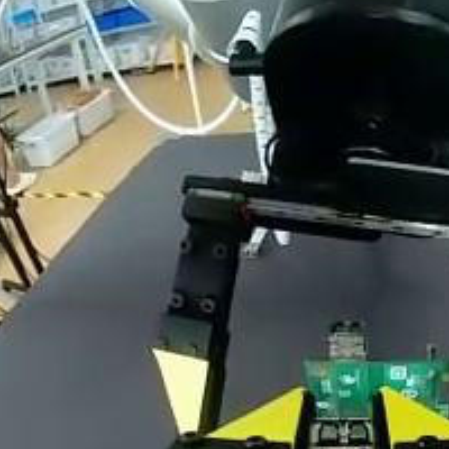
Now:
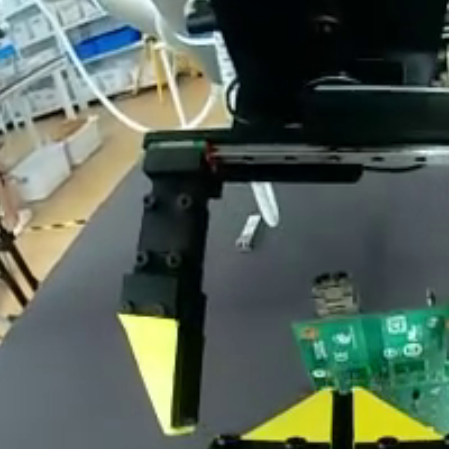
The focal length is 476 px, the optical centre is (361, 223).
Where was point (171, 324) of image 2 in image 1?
[202, 364]
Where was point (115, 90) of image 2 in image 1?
[131, 65]
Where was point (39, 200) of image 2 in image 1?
[44, 167]
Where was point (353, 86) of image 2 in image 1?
[384, 161]
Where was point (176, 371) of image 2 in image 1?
[203, 403]
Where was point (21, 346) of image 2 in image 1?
[24, 328]
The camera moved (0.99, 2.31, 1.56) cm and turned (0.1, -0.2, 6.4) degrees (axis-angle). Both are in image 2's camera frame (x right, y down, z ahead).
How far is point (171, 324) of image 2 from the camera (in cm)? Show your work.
Match in image 1: (202, 364)
Lens distortion: too large to triangulate
Estimated depth: about 13.1 cm
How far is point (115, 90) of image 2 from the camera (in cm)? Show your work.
Match in image 1: (131, 65)
Lens distortion: too large to triangulate
Estimated depth: about 409.2 cm
